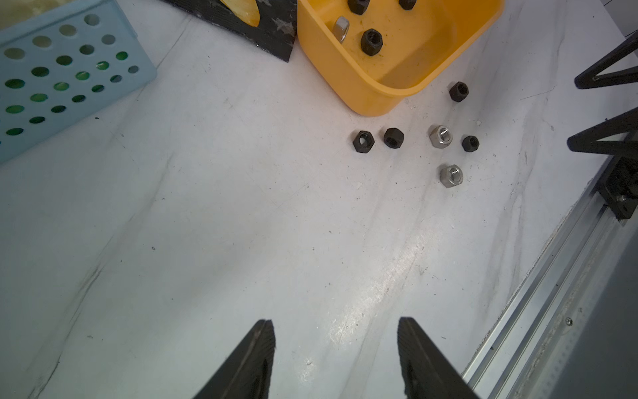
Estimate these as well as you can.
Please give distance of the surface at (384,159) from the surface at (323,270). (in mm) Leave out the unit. 137
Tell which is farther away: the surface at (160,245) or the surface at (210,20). surface at (210,20)
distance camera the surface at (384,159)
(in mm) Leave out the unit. 265
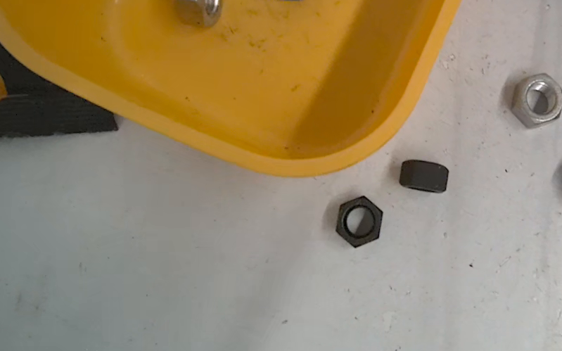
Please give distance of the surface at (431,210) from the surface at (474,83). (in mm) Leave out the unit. 66
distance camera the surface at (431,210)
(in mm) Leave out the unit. 226
